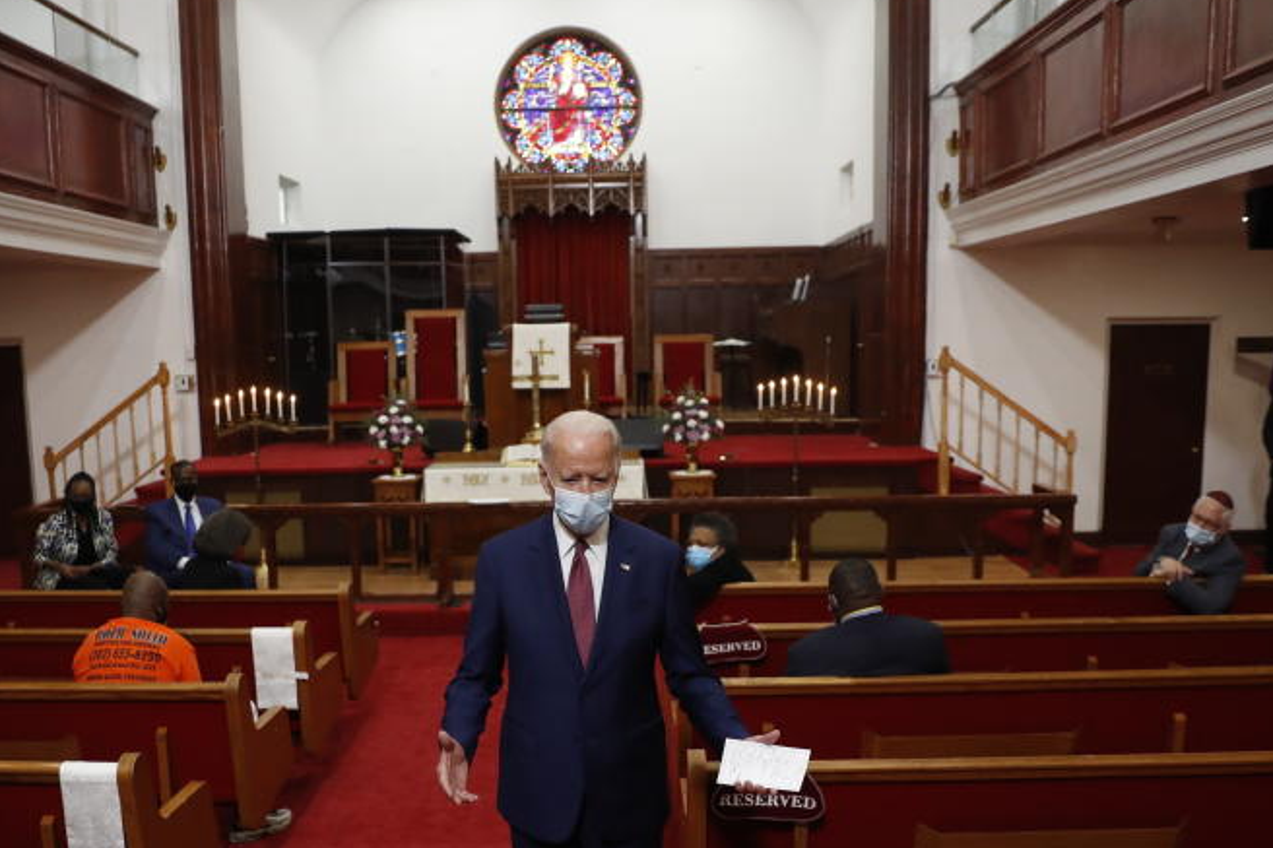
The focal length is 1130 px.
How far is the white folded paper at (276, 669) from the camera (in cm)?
423.4
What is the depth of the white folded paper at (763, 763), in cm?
214.2
